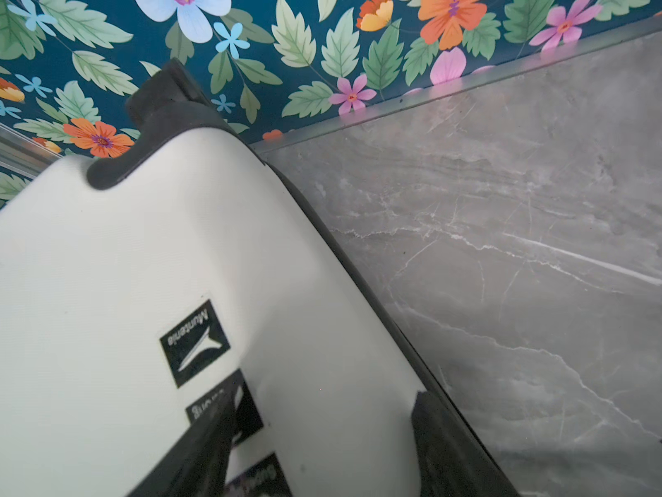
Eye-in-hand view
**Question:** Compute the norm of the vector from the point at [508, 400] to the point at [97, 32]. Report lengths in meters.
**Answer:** ~0.512 m

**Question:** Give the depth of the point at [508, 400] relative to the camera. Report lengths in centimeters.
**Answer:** ~23.5 cm

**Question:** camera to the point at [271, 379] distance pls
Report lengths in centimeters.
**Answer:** ~9.2 cm

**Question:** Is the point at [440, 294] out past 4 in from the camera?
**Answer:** Yes

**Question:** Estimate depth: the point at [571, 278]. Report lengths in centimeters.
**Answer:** ~24.3 cm

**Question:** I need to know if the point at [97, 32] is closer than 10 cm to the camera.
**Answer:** No

